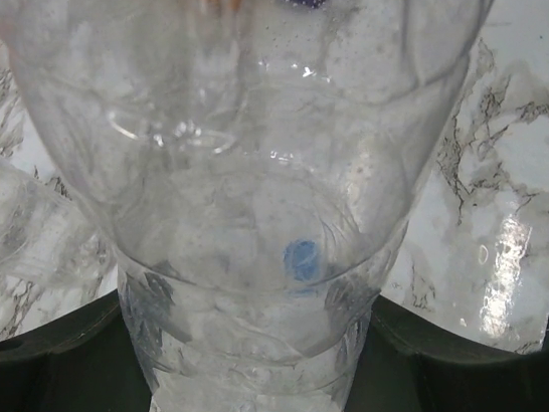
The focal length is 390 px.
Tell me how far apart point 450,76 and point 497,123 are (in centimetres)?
5.2

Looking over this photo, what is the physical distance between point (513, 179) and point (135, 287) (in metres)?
0.26

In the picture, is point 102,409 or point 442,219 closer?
point 102,409

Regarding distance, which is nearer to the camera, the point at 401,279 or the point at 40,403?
the point at 40,403

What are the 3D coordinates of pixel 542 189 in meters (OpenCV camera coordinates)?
(0.176, -0.011, 0.260)

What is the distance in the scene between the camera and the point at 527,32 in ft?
1.02

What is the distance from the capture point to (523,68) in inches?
11.76

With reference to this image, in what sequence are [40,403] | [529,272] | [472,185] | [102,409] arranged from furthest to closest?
[472,185]
[529,272]
[102,409]
[40,403]

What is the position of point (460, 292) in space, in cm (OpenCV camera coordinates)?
(11.6, 5.4, 24.5)

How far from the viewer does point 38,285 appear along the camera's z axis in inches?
12.23

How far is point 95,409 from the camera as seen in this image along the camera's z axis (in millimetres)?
81

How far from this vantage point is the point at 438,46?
0.32 m

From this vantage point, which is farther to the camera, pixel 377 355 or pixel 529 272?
pixel 529 272

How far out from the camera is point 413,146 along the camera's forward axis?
0.960ft

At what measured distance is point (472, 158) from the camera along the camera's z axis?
27.9 centimetres

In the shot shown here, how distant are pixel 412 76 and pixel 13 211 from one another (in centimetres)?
29.4

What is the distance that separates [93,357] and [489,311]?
233 mm

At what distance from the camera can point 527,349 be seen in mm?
226

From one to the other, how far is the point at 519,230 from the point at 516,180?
0.118 feet

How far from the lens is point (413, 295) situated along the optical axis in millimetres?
250

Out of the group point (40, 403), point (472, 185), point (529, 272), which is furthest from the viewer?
point (472, 185)

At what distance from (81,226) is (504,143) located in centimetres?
32.0

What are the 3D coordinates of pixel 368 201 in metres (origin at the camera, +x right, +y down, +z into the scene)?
(0.066, -0.003, 0.279)
